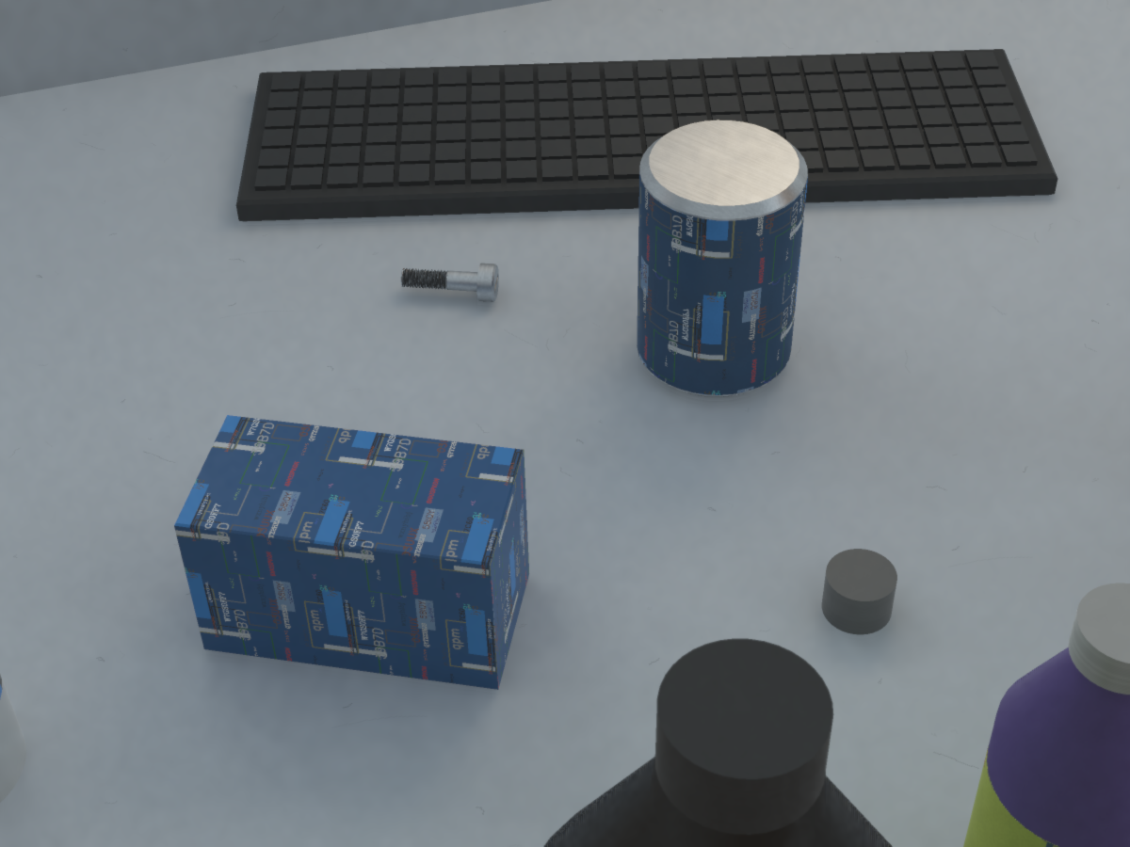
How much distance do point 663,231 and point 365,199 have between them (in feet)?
0.712

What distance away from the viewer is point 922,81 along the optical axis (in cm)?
98.4

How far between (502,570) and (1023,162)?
0.419 meters

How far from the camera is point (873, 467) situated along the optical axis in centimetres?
78.2

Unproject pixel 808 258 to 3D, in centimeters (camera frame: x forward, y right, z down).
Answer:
(89.5, 12.5, -8.5)

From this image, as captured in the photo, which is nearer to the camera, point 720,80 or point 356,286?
point 356,286

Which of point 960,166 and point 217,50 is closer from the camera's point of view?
point 960,166

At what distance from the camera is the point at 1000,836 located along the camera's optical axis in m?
0.534

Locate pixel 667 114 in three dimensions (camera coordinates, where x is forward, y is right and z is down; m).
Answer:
(0.965, 0.057, -0.171)

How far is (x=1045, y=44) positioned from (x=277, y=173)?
18.32 inches

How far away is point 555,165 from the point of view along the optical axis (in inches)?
36.60

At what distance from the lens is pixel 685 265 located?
30.13 inches

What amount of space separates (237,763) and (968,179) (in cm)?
49.6

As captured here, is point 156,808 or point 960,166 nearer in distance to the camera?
point 156,808

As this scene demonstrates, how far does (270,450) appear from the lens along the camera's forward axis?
0.688 m

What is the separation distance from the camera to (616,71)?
39.28 inches

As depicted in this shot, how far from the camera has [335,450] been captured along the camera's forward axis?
688 mm
